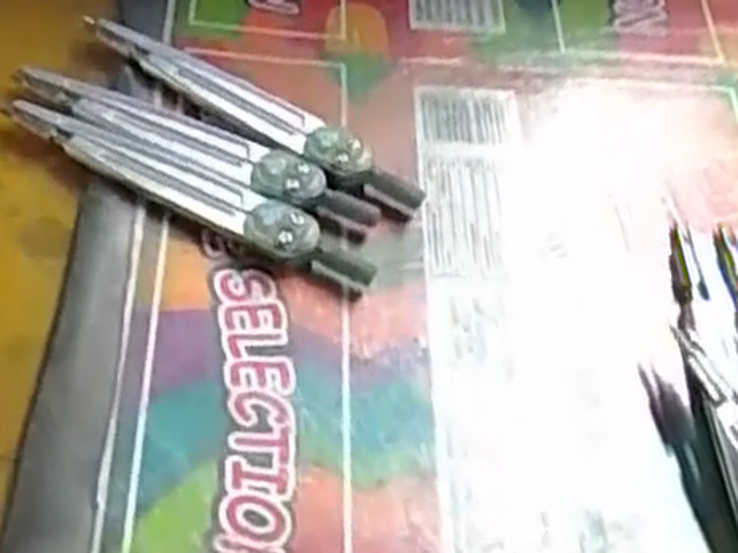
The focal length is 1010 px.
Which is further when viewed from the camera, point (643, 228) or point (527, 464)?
point (643, 228)

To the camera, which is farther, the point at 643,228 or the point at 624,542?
the point at 643,228

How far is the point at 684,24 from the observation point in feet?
1.08

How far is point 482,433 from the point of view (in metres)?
0.24

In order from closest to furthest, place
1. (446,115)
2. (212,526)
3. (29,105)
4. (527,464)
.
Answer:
1. (212,526)
2. (527,464)
3. (29,105)
4. (446,115)

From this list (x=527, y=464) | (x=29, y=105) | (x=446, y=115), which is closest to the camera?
(x=527, y=464)

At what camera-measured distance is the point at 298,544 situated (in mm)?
223

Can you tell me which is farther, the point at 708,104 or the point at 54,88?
the point at 708,104

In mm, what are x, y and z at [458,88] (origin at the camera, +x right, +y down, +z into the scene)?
(26, -56, 303)

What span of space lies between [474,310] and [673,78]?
0.11m

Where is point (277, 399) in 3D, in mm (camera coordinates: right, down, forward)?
(-22, 29, 240)

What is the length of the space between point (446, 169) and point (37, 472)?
0.14m

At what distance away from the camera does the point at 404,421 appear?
0.801 ft

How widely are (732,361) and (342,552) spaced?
0.10 m

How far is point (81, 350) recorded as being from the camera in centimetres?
23.5

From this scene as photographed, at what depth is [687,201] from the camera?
0.29 m

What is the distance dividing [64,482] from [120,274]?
0.06 m

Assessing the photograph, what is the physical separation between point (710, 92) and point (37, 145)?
0.20 meters

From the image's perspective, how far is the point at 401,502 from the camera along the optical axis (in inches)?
9.17

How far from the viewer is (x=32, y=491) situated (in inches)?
8.46

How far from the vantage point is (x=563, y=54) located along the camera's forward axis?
0.32 m

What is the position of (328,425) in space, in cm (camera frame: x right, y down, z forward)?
(-1.0, 3.4, 24.0)

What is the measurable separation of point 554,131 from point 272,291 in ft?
0.33
